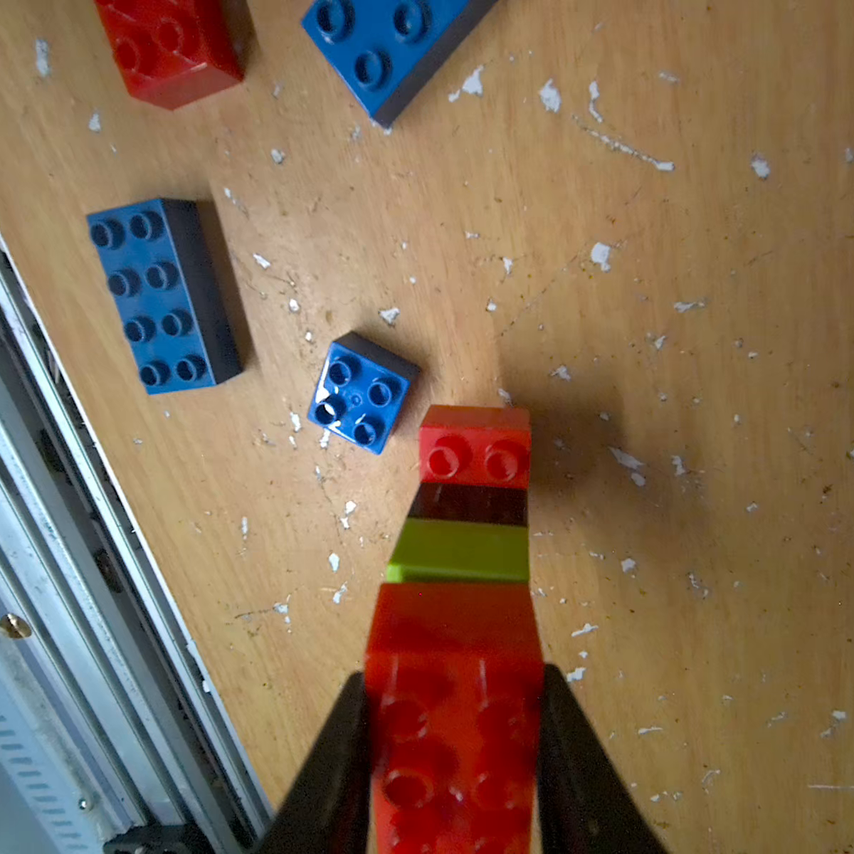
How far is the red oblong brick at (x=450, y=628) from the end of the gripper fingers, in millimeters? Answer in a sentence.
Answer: The straight-line distance between the gripper tips and the red oblong brick at (x=450, y=628) is 19 millimeters.
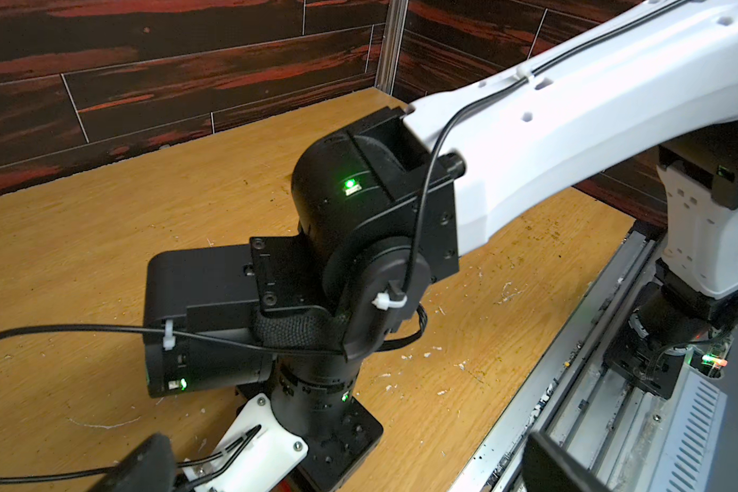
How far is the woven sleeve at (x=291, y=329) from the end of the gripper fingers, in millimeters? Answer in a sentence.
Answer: The straight-line distance between the gripper tips and the woven sleeve at (x=291, y=329) is 81 millimeters.
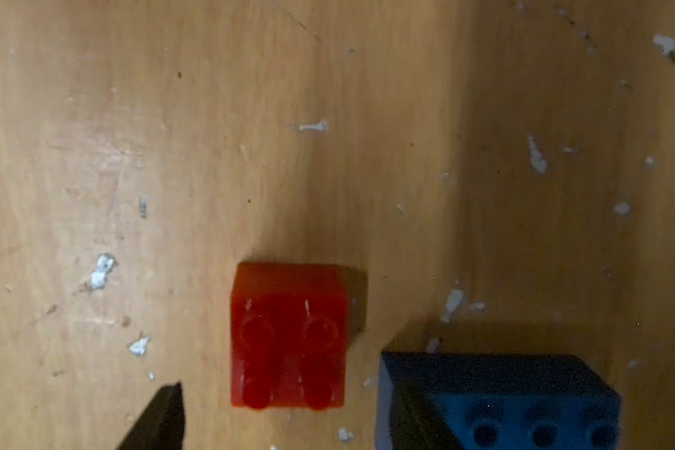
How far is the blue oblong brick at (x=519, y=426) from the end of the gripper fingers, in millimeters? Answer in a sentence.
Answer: The straight-line distance between the gripper tips and the blue oblong brick at (x=519, y=426) is 74 millimeters.
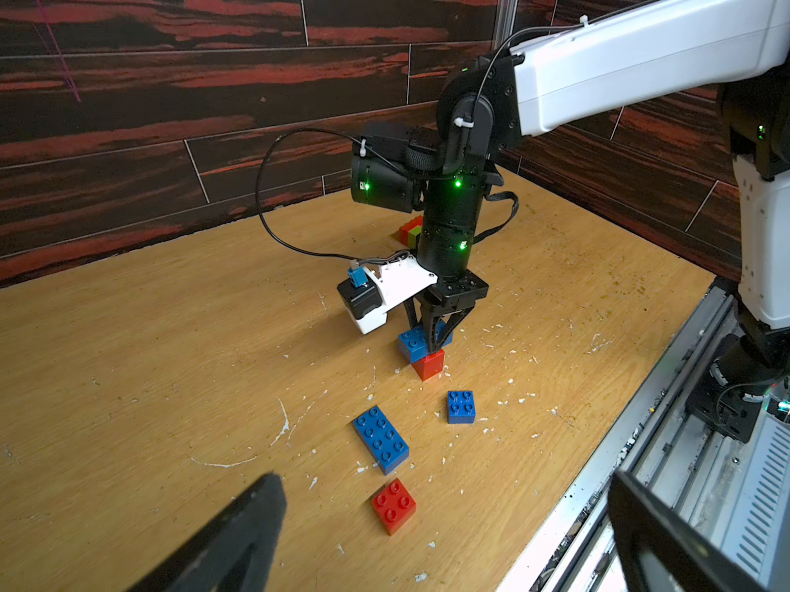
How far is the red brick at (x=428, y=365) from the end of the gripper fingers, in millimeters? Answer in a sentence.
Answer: The straight-line distance between the gripper tips and the red brick at (x=428, y=365) is 333 millimeters.
